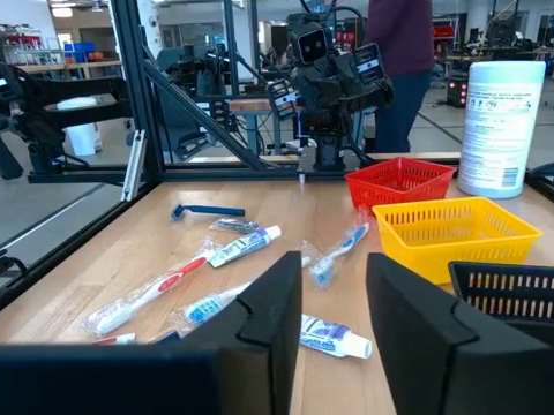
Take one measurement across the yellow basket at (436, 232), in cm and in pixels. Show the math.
Real span ≈ 16.5 cm
Edge pixels: (383, 247), (541, 232)
Span in the image = √((541 - 383)² + (247 - 232)²) = 159 px
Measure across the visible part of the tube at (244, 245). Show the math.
Real span ≈ 10.5 cm
Edge pixels: (210, 263), (280, 228)
Span in the image = √((280 - 210)² + (263 - 228)²) = 78 px
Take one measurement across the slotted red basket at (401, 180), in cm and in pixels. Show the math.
Real span ≈ 16.8 cm
Edge pixels: (351, 193), (453, 171)
Span in the image = √((453 - 351)² + (193 - 171)²) = 104 px
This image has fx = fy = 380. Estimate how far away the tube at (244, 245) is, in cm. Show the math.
Distance from the camera = focal length · real span / span in the image = 380 · 10.5 / 78 = 51.2 cm
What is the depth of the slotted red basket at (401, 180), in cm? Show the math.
Distance from the camera = focal length · real span / span in the image = 380 · 16.8 / 104 = 61.4 cm
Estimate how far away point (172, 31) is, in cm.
375.0
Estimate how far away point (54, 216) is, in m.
2.36
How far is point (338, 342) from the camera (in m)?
0.32
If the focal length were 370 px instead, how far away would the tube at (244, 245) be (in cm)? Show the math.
Distance from the camera = focal length · real span / span in the image = 370 · 10.5 / 78 = 49.8 cm
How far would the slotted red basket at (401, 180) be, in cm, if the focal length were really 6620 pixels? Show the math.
Distance from the camera = focal length · real span / span in the image = 6620 · 16.8 / 104 = 1069.4 cm
